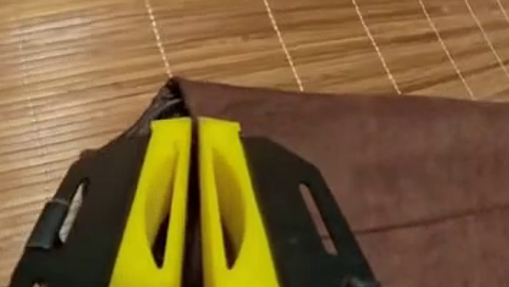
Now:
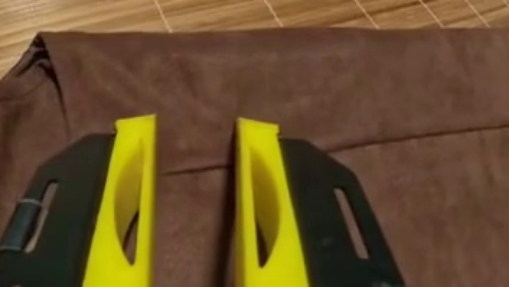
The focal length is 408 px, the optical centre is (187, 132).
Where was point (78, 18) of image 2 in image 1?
[207, 53]
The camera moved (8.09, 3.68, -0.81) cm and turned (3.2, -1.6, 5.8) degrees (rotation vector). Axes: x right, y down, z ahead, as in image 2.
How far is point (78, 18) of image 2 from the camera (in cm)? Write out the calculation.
Same point in image 1: (207, 53)
Lens distortion: too large to triangulate
Depth ≈ 24.0 cm
